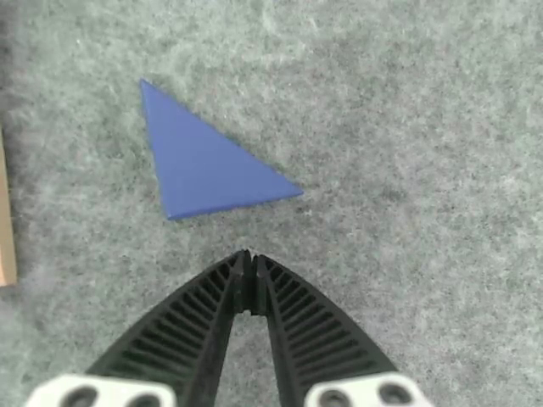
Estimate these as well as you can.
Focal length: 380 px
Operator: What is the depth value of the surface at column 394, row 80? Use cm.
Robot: About 15.2 cm.
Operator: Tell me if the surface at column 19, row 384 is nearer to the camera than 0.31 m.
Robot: Yes.
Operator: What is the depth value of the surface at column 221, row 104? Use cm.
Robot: About 14.0 cm.
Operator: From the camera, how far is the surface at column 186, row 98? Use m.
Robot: About 0.138 m.
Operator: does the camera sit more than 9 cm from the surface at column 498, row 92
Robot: Yes.
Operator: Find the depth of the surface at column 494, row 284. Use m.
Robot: About 0.153 m.
